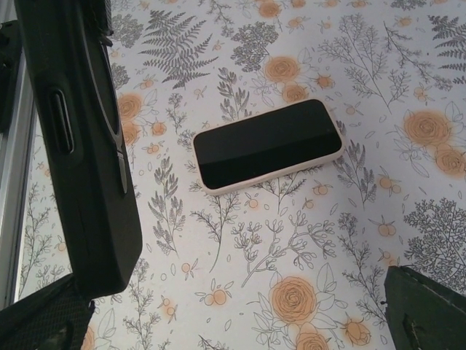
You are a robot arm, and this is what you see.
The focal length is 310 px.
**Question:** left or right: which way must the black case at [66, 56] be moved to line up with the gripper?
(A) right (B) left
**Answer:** (A) right

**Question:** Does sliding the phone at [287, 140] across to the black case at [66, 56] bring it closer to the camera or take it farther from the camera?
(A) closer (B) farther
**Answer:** (A) closer

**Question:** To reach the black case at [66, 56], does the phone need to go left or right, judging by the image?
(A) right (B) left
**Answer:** (B) left

